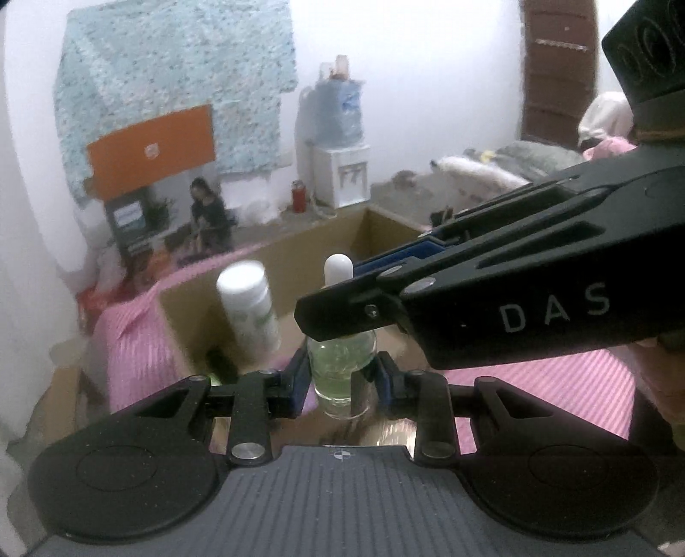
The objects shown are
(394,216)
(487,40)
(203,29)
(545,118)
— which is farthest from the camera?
(545,118)

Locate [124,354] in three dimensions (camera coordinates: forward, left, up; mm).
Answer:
(359, 301, -97)

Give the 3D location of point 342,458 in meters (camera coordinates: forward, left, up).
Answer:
(0.061, 0.000, -0.037)

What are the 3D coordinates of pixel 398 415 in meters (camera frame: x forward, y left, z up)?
(0.102, -0.019, -0.045)

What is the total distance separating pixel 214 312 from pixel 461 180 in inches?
26.50

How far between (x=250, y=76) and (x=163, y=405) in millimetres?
1793

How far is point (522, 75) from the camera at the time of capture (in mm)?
2245

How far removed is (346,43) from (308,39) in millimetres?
239

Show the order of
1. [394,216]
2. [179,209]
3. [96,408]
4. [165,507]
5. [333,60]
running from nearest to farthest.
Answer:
[165,507] < [394,216] < [96,408] < [179,209] < [333,60]

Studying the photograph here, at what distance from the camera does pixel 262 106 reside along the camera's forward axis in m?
1.52

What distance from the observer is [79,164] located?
1.13 metres

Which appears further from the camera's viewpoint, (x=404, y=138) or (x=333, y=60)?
(x=404, y=138)

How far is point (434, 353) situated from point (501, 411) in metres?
0.03

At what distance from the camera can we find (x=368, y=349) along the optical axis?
0.427 ft

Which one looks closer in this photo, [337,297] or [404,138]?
[337,297]

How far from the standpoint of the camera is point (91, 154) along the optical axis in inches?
27.22

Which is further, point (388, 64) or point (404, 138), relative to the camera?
point (404, 138)

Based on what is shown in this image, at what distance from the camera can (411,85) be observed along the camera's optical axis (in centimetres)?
184.8

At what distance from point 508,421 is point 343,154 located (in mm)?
1771

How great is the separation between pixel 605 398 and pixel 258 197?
5.982 feet

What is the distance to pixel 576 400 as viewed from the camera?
0.908 feet

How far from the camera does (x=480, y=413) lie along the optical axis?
81mm

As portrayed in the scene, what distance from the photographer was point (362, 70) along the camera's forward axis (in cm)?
165.6
